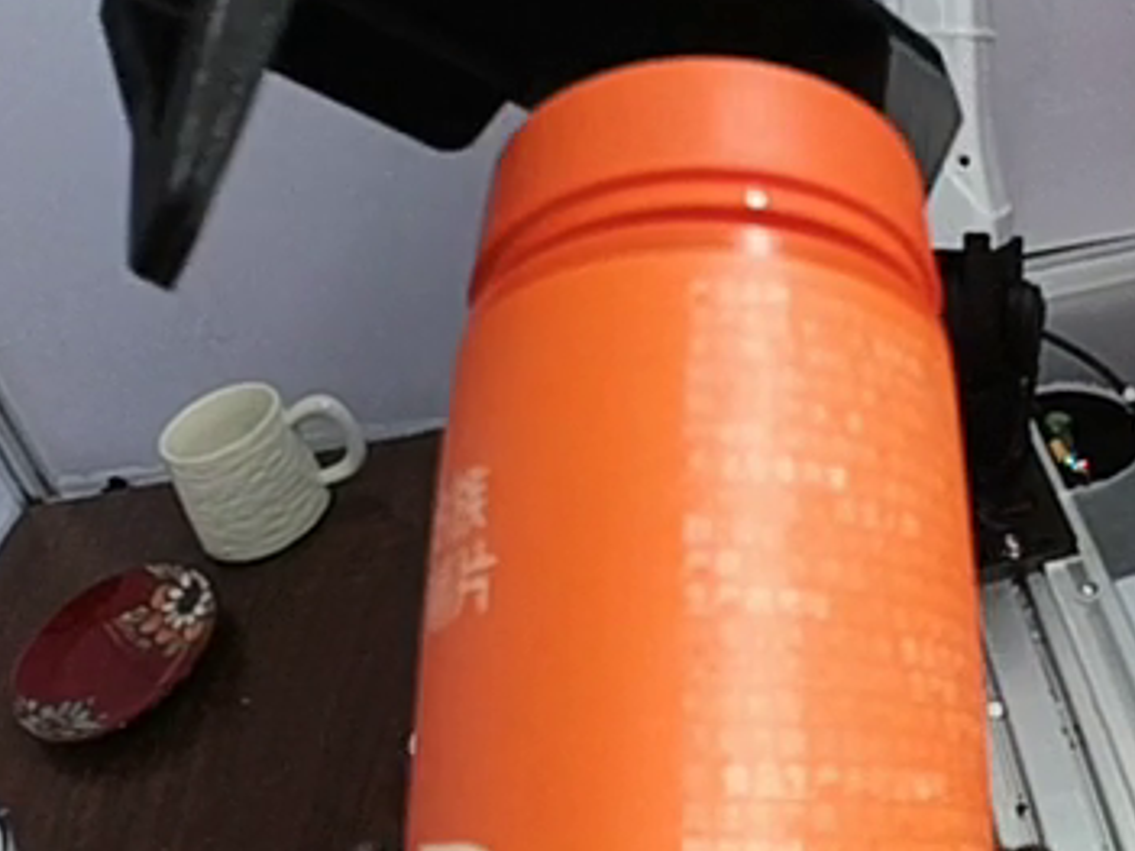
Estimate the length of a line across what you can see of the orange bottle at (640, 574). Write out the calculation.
True span ≈ 4.6 cm
Edges: (431, 574), (971, 574)
Span in pixels = 971 − 431 = 540 px
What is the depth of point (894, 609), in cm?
8.1
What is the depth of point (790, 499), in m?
0.082
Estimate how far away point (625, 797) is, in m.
0.071
